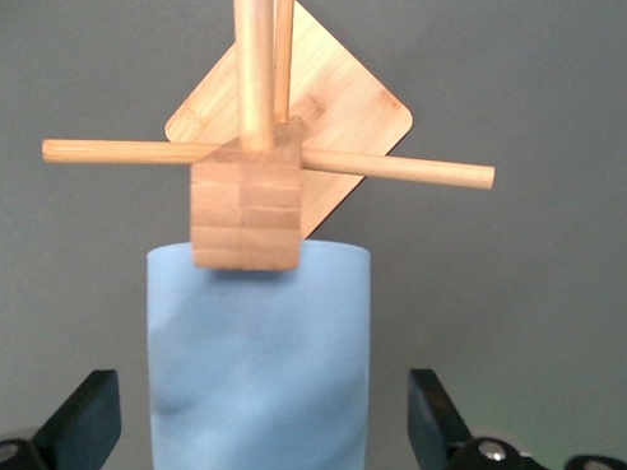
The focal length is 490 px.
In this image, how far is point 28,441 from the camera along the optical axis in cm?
11.8

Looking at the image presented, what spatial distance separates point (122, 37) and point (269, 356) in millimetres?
376

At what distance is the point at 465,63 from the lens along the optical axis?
1.401 ft

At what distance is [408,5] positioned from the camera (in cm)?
41.3

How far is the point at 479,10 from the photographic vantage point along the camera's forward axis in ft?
1.367

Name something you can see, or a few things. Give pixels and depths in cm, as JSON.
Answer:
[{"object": "cup", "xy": [258, 384], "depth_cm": 13.3}]

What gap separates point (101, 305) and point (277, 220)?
0.423 metres

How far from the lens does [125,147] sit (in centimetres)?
20.6

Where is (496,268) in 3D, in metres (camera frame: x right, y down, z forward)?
(0.173, 0.031, 0.478)

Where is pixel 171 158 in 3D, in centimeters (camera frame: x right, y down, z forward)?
(-6.5, -3.5, 22.3)

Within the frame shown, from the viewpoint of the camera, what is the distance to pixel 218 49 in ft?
1.363

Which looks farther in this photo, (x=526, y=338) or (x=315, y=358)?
(x=526, y=338)

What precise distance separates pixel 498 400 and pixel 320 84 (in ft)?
1.184

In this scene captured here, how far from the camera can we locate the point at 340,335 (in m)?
0.141

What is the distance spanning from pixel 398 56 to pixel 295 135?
0.268m

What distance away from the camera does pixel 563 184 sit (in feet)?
1.505

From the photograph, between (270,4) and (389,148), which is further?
(389,148)

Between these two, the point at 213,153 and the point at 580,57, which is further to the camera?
the point at 580,57
